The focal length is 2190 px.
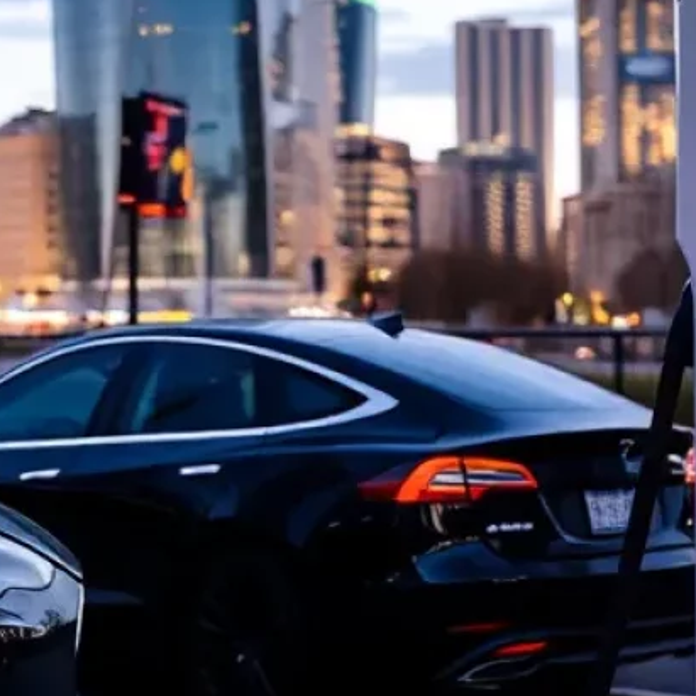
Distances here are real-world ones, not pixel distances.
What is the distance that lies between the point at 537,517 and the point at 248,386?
1362 mm

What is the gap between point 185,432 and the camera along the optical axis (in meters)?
8.59

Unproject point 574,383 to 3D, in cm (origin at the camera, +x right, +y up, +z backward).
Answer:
(88, -14, -862)

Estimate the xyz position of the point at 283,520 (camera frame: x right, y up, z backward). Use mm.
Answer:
(-234, -624, -7957)

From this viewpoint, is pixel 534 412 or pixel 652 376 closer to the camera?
pixel 534 412

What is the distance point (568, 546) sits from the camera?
7.79 m

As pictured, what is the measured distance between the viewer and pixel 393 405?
26.5 ft

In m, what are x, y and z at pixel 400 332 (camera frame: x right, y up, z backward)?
(0.21, 0.06, -8.87)

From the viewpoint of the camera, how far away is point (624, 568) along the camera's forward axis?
202 inches

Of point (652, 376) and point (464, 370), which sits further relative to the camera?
point (652, 376)

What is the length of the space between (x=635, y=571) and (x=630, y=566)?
0.02m

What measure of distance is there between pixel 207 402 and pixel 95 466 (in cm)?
54

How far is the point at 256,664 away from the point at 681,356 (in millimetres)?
3450

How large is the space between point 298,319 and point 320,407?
892 millimetres

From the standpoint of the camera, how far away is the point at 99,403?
8.97 metres

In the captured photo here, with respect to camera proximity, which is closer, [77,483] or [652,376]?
[77,483]

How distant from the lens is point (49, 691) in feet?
16.2

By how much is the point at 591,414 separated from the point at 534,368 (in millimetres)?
627

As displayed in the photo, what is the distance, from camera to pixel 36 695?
4.88 metres

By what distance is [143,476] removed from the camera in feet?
27.9

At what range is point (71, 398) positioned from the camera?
9090 millimetres
